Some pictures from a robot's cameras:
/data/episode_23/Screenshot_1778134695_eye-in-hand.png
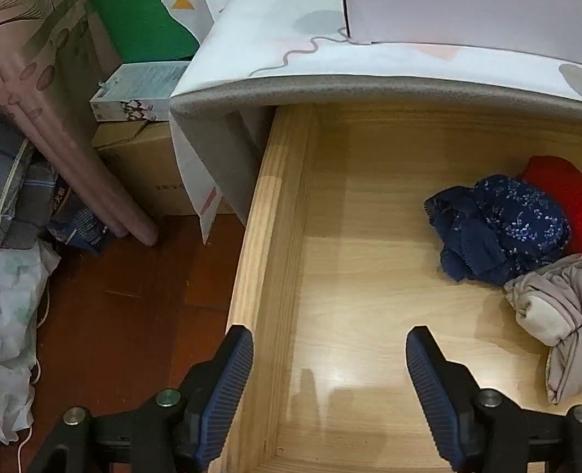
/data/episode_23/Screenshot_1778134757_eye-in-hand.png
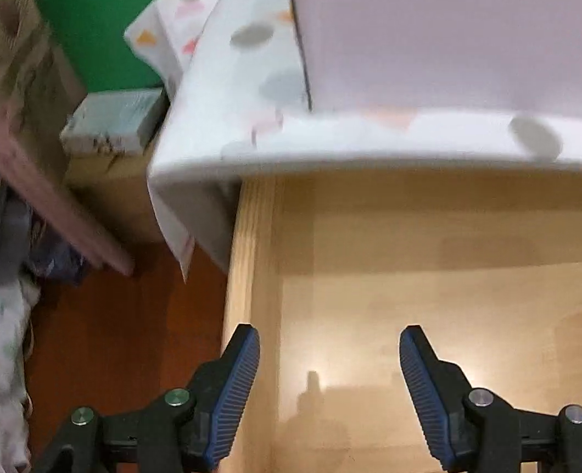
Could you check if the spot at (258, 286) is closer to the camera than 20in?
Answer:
Yes.
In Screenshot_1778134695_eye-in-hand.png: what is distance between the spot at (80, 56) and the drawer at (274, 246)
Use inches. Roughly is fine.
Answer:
20
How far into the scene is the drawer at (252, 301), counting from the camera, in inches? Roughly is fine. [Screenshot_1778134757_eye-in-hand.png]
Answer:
8
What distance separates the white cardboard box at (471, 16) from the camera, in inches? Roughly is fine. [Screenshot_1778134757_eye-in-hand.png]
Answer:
4
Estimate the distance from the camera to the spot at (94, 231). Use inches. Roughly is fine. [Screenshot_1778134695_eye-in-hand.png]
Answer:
27
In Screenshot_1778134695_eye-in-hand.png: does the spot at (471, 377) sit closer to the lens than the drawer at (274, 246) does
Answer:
Yes.
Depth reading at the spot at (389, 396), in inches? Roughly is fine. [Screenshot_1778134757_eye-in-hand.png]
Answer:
9
